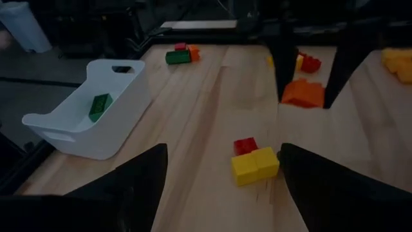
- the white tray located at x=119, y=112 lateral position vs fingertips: Left by 15.8 cm
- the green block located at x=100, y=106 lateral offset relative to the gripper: Left by 22.6 cm
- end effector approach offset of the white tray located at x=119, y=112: 23.2 cm
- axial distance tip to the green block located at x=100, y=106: 30.2 cm
